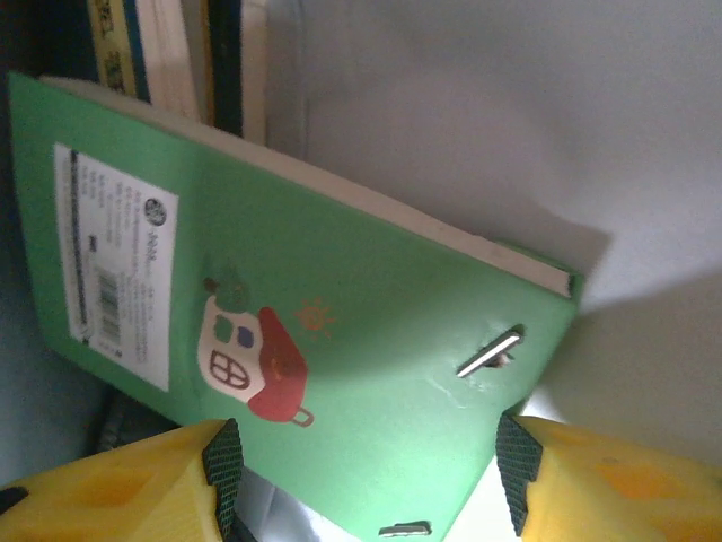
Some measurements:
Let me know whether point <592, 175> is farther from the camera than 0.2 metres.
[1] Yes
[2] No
2
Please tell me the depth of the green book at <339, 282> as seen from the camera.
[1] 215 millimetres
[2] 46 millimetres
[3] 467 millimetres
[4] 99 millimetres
4
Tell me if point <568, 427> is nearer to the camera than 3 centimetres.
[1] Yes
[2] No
2
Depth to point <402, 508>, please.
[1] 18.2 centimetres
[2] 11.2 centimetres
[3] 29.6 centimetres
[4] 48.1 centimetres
2
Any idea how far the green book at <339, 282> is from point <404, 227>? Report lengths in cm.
2.0 centimetres.
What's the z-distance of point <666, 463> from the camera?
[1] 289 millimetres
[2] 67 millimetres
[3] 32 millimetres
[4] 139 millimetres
2
